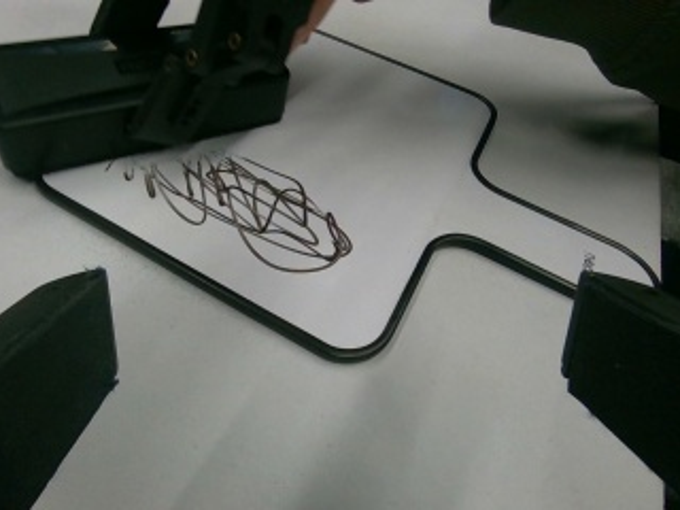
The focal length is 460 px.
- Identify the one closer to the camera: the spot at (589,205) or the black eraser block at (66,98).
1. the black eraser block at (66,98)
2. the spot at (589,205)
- 1.
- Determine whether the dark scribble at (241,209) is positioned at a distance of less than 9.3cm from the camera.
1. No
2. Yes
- 1.
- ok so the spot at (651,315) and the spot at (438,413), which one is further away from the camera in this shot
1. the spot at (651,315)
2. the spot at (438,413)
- 2.
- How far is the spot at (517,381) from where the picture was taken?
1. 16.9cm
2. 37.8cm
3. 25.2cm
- 1.
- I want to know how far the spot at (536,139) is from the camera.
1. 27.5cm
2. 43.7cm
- 1.
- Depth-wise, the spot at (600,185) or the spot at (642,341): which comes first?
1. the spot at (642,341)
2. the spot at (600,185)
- 1.
